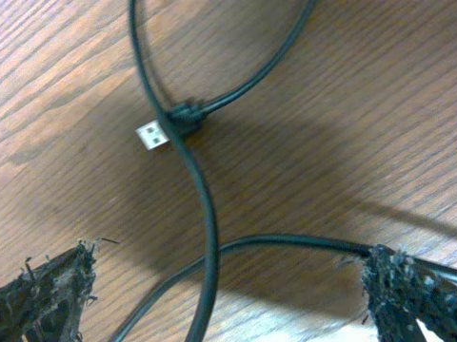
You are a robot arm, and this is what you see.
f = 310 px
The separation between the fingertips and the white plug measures 89 mm.
